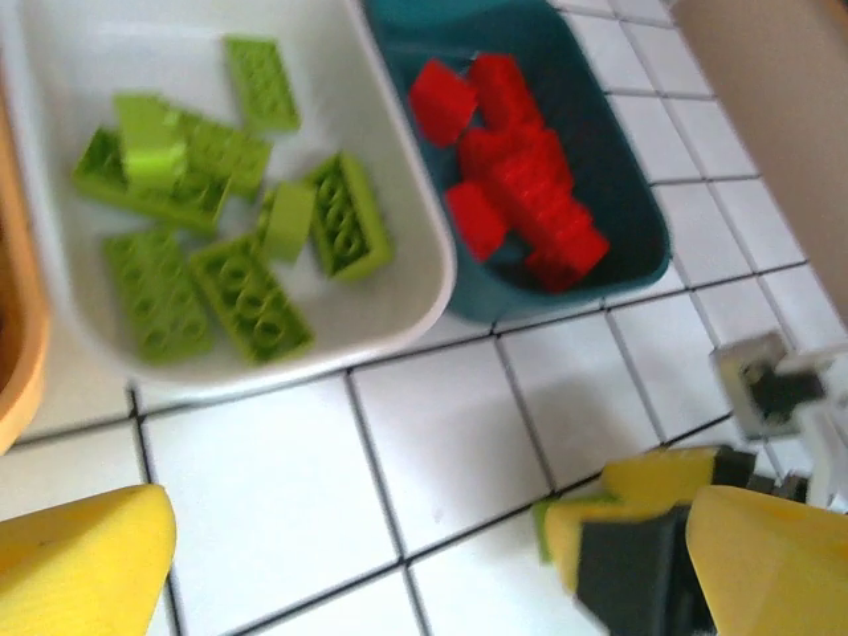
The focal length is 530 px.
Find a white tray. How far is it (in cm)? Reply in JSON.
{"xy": [77, 52], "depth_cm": 27.2}
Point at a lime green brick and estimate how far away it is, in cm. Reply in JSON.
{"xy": [160, 301], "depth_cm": 23.8}
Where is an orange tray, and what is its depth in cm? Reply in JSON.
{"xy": [28, 305], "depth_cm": 17.0}
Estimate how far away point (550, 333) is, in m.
0.345
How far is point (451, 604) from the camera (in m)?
0.255
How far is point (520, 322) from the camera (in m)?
0.337
